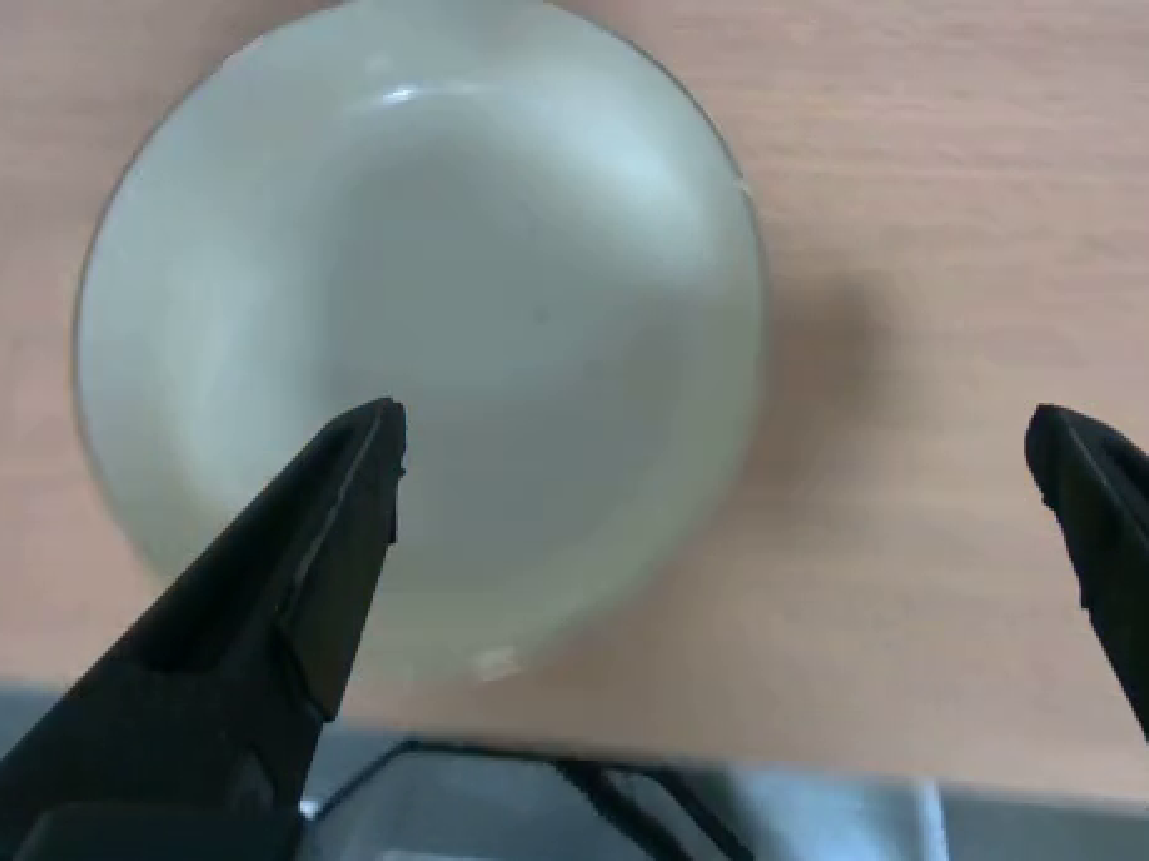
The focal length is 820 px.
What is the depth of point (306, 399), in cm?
19.9
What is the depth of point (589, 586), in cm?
18.4
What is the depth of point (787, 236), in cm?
19.5
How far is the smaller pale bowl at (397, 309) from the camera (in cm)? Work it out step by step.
True span ≈ 15.1 cm
Opposite edges: (122, 186), (736, 462)
Apparent span = √((736 − 122)² + (462 − 186)²) = 673 px
Distance from the camera = focal length × true span ÷ apparent span = 820 × 15.1 ÷ 673 = 18.4 cm
